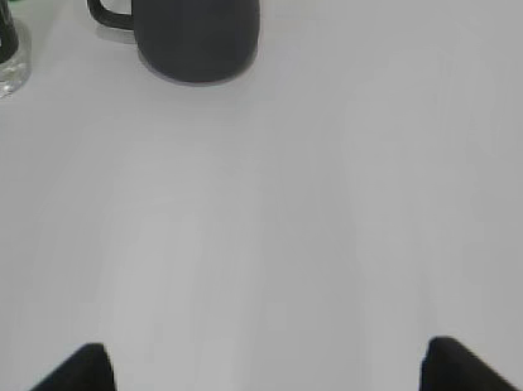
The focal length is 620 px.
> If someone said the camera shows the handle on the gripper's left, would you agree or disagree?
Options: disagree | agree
agree
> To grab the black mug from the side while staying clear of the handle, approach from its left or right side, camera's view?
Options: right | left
right
